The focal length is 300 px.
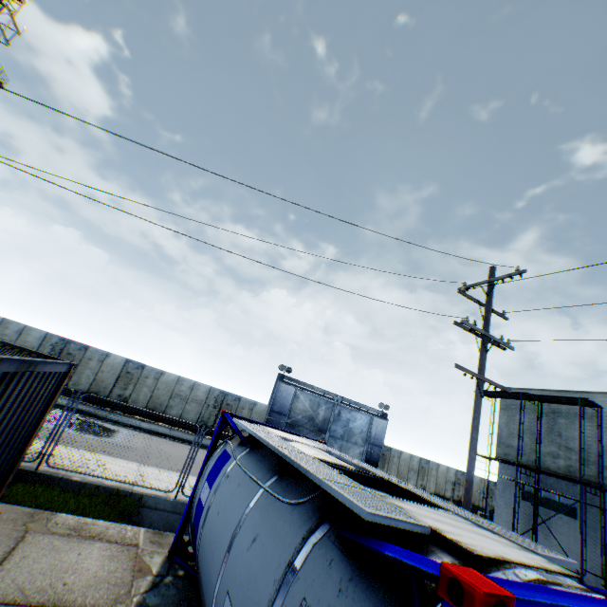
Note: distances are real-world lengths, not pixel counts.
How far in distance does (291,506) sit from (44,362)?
15.2 ft

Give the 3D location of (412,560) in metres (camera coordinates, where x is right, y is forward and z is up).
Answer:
(0.64, 1.78, -1.50)

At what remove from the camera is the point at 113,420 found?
1769cm

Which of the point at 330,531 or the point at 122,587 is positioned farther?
the point at 122,587

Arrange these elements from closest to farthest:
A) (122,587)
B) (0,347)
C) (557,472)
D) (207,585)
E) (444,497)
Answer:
(207,585), (122,587), (0,347), (557,472), (444,497)

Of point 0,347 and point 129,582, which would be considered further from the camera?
point 0,347

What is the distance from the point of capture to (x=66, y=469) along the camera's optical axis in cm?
848

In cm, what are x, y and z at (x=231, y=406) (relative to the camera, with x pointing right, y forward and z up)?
(-550, 2331, -790)

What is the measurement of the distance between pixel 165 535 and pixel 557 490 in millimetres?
21994

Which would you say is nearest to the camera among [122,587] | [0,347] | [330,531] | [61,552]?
[330,531]

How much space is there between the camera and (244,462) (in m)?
5.31

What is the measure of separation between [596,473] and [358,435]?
15.5 metres

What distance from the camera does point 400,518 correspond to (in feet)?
7.78

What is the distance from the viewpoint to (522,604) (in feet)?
4.68

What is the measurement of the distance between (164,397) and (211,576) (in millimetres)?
19829

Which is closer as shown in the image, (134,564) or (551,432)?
(134,564)

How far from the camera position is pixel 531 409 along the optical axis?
68.3 ft

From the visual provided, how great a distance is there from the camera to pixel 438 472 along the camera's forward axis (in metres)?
30.1

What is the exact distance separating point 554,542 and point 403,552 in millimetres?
23659

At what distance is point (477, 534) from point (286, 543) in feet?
5.99

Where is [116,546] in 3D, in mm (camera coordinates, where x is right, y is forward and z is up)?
(-3766, 6102, -4891)

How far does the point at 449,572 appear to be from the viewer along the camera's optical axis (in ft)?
4.86

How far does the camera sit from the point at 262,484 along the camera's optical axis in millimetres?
4289
